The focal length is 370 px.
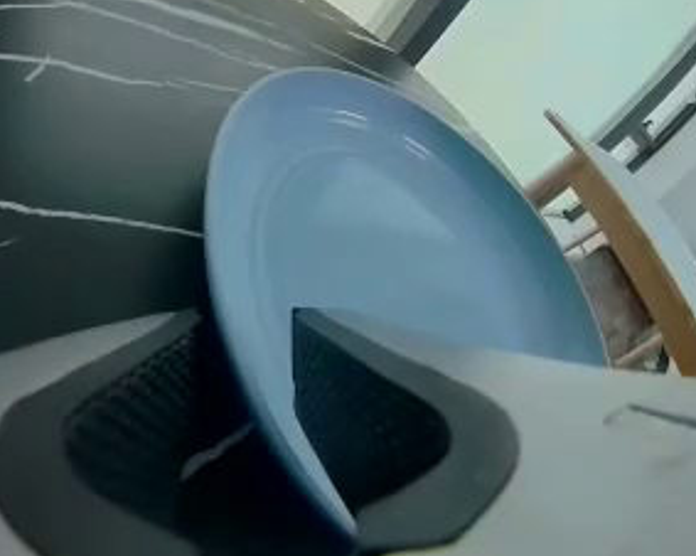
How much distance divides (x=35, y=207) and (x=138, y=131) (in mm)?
58

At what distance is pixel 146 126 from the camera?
0.445 ft

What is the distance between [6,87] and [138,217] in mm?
82

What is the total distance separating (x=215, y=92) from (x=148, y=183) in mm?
80

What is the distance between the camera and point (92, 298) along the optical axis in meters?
0.100

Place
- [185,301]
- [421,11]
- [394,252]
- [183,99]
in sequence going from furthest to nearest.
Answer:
[421,11]
[394,252]
[183,99]
[185,301]

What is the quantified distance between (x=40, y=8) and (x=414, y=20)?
2.687 feet

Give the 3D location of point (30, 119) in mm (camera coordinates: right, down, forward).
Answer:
(-120, -52, 99)

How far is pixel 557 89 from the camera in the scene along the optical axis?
1.292 meters

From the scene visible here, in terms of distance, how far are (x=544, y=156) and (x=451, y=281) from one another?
6.274ft

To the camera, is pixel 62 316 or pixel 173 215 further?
pixel 173 215

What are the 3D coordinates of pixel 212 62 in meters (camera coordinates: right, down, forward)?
(-0.078, -0.125, 0.183)

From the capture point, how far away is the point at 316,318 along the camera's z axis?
0.371 feet

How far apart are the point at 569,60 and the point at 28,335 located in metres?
1.589

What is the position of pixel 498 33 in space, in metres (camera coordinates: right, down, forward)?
(0.470, -0.645, 0.906)

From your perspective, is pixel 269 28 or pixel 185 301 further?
pixel 269 28

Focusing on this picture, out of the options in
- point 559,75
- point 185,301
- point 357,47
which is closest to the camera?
point 185,301

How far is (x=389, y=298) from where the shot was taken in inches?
7.44

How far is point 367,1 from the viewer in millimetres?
694

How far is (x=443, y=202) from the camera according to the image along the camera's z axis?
0.234 m

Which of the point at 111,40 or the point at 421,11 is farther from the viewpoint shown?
the point at 421,11

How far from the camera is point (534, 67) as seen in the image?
111.3cm

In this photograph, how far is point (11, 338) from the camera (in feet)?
0.264
